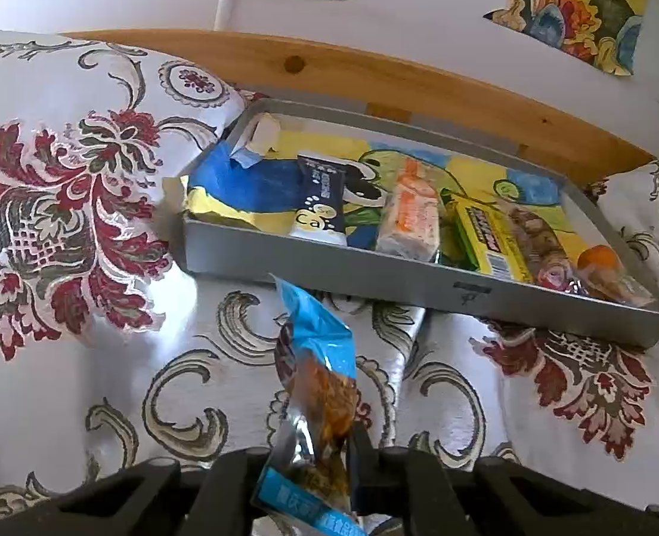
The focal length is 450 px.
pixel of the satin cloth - (x=25, y=339)
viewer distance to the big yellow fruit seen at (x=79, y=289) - not in the image
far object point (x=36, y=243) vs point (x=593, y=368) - point (x=593, y=368)
